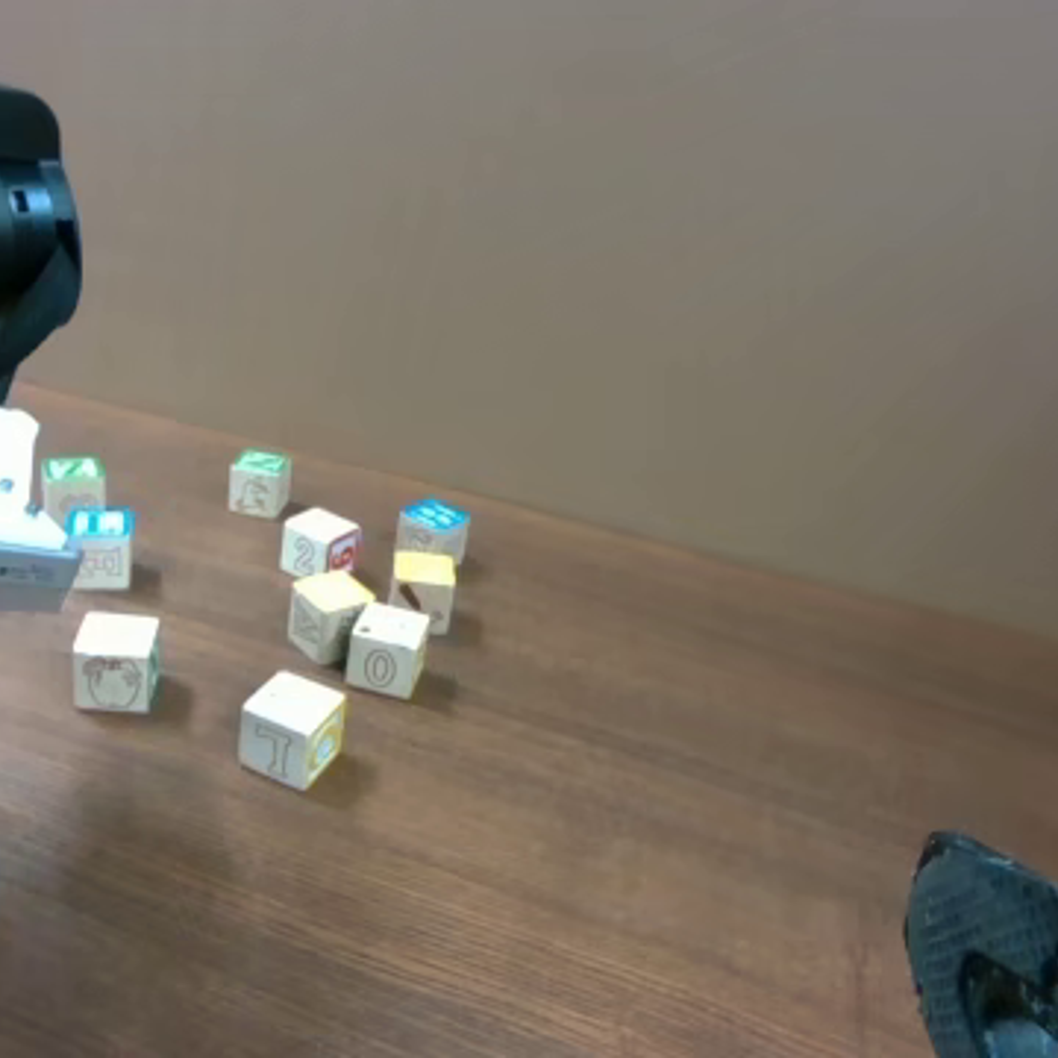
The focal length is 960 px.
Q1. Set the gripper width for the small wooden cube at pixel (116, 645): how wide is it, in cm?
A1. 3.3 cm

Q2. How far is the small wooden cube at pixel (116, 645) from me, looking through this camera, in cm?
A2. 38.5 cm

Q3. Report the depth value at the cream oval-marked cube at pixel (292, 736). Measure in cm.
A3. 35.6 cm

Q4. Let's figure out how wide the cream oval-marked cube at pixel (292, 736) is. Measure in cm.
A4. 4.0 cm

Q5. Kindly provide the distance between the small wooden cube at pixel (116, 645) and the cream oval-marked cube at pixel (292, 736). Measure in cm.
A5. 8.7 cm

